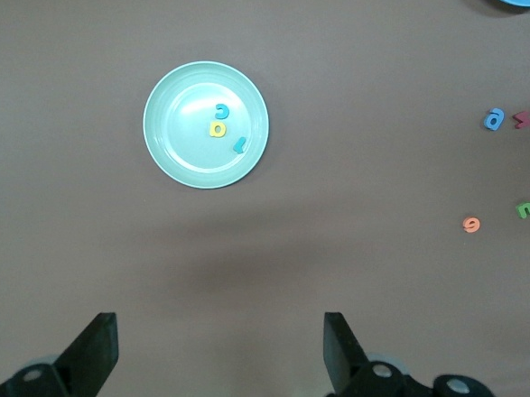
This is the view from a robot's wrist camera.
Find a green plate and give the pixel.
=> [170, 152]
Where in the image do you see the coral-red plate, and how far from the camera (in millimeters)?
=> Not in view
